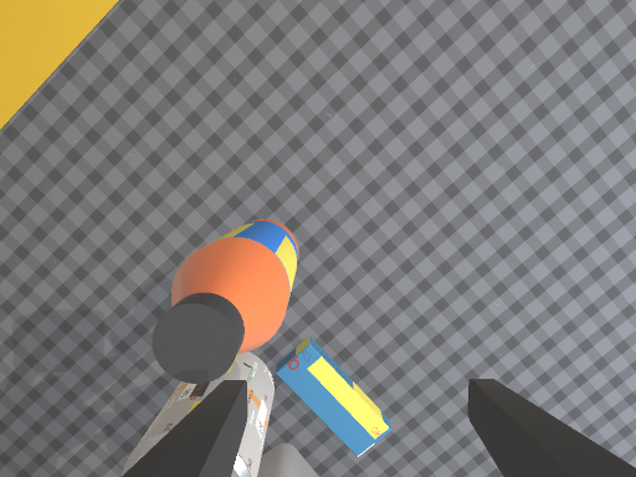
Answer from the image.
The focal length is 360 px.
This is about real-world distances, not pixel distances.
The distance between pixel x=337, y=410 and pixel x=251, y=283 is 18.6 centimeters.
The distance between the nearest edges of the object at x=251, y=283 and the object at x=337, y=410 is 5.0 centimeters.
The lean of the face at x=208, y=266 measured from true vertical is 25°.
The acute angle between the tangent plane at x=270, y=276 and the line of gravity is 25°.
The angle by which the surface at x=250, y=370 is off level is 90°.
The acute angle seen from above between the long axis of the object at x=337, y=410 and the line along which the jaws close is 49°.
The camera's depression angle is 81°.
